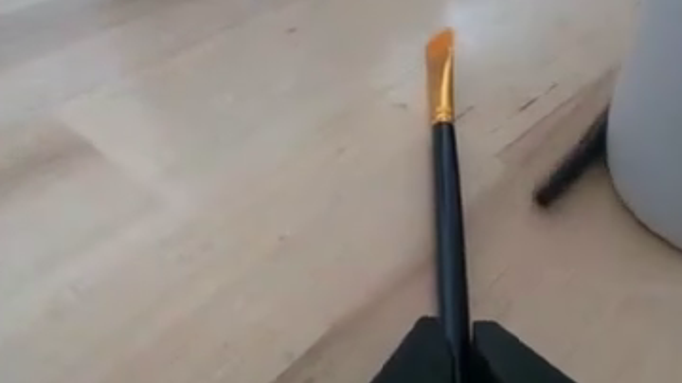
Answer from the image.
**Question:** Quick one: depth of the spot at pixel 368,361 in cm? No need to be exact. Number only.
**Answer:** 10

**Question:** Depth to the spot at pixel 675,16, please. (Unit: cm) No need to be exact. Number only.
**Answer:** 10

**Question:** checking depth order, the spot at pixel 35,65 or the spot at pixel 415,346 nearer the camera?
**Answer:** spot at pixel 415,346

